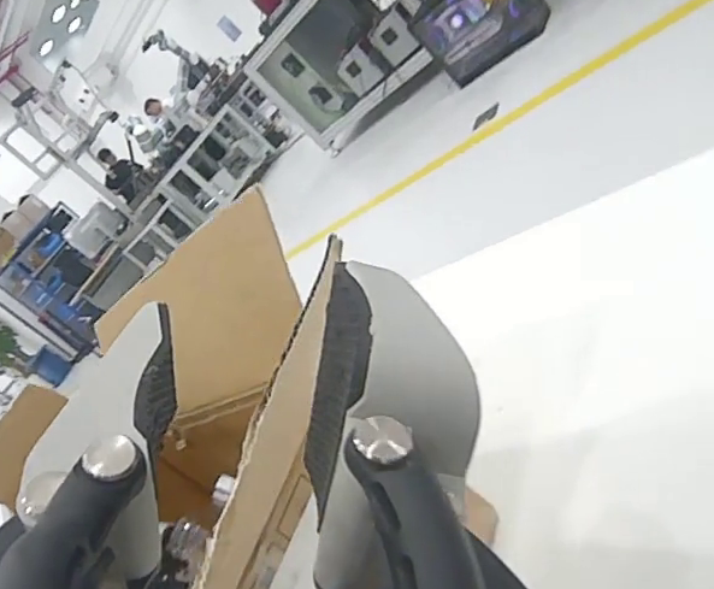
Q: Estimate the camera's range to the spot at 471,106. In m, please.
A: About 2.79 meters.
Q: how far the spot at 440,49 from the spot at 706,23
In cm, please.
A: About 136 centimeters.
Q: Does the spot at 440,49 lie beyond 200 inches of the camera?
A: No.
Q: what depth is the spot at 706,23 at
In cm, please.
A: About 182 centimeters.
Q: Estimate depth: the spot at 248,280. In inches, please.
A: About 14 inches.
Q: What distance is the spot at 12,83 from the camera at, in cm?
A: About 601 centimeters.
